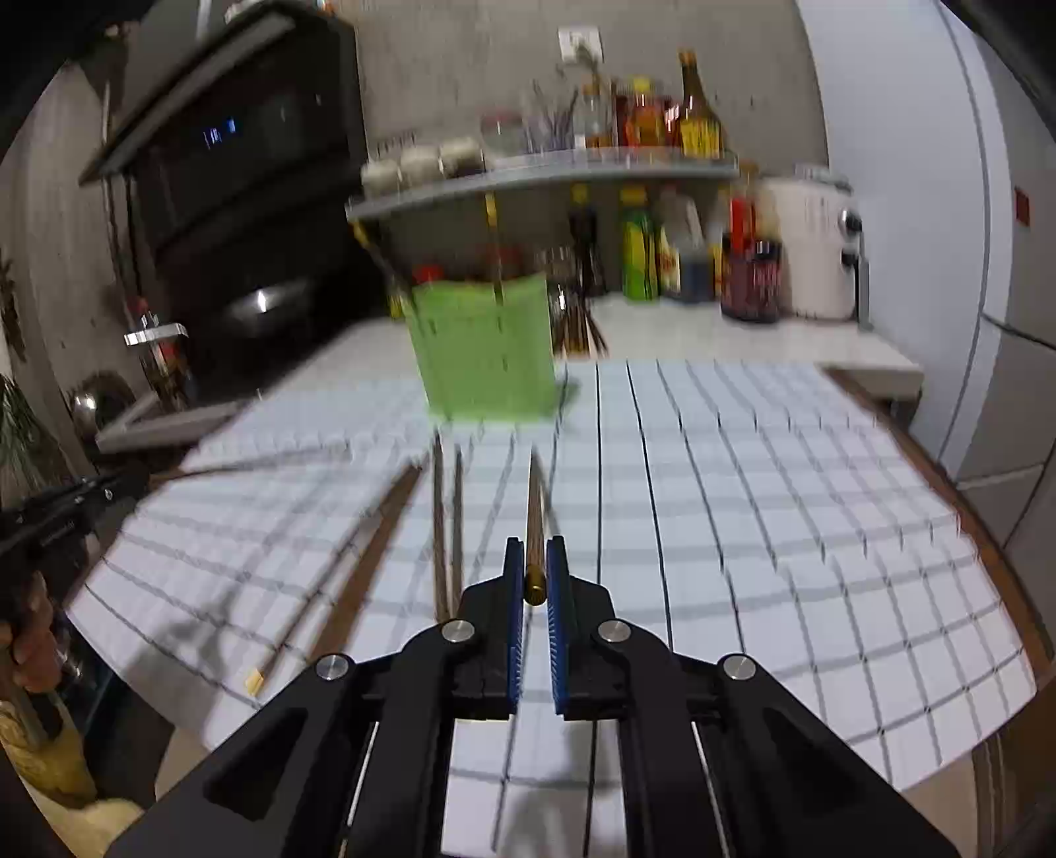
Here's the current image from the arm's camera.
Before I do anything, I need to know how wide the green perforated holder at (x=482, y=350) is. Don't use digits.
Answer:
six inches
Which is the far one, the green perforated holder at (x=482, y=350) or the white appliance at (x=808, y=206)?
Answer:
the white appliance
